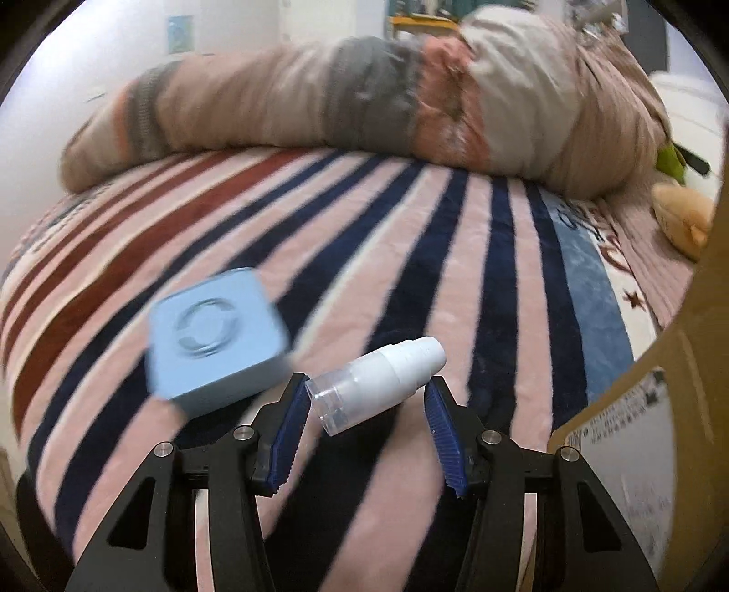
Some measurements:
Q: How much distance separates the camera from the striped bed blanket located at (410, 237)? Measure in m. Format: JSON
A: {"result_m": 0.257}
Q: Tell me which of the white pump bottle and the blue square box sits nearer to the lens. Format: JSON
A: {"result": "white pump bottle"}
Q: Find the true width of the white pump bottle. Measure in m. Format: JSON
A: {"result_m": 0.024}
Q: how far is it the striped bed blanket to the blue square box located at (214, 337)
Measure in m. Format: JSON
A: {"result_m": 0.192}
